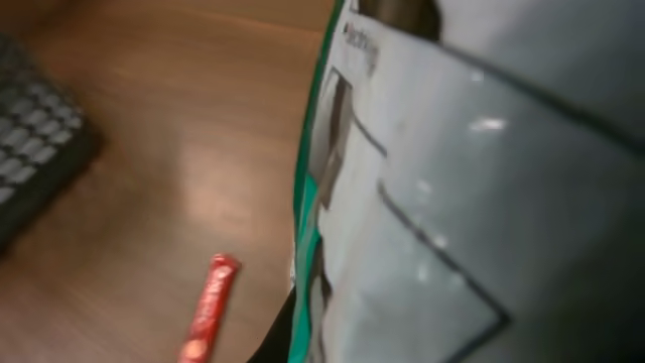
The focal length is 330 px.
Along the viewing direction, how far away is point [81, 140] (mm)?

491 millimeters

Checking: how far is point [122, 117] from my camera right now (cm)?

54.2 centimeters

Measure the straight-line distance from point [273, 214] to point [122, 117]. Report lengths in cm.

33.3 centimeters

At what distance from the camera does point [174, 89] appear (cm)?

55.8 centimeters

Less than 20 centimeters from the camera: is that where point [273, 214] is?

nope

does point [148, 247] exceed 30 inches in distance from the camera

nope

